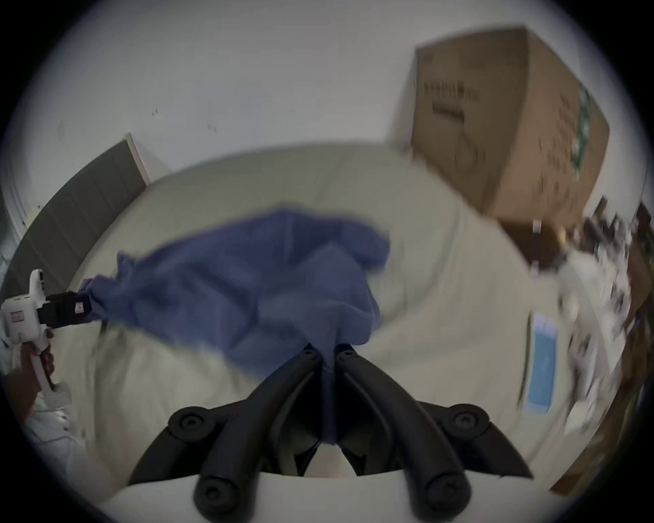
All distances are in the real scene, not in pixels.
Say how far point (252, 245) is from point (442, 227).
322 millimetres
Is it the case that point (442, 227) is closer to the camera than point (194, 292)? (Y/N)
N
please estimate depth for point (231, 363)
173 millimetres
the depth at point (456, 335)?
182 millimetres
